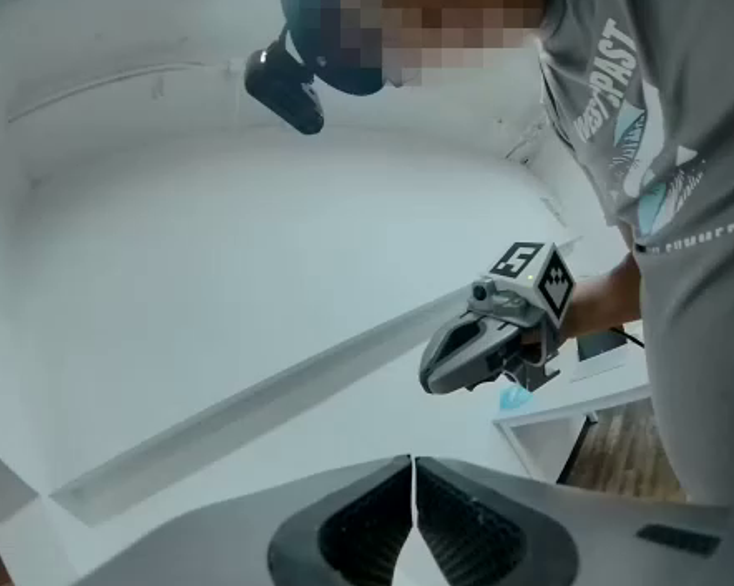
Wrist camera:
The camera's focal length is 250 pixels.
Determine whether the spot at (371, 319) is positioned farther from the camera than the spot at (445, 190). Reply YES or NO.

NO

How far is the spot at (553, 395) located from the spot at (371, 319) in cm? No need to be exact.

Around 89 centimetres.

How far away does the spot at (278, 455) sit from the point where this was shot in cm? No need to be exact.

It's 77 centimetres away.

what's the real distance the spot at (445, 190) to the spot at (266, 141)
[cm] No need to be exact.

They're about 118 centimetres apart.

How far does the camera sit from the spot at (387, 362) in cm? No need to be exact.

About 104 centimetres from the camera.

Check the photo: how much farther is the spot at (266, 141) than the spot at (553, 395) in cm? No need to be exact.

48 centimetres more distance.

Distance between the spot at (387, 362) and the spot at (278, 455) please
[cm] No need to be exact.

56 centimetres or so.

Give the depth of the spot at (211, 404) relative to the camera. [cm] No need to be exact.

That's 73 centimetres.

